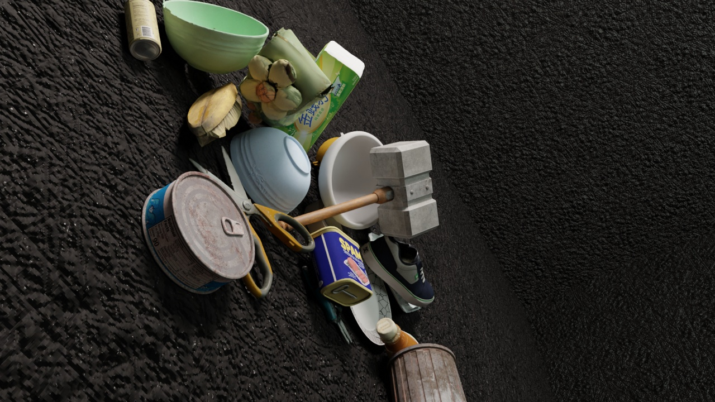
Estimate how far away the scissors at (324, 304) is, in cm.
80.8
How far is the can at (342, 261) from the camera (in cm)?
80.4
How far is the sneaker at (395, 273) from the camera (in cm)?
102.6
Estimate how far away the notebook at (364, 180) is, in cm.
115.8
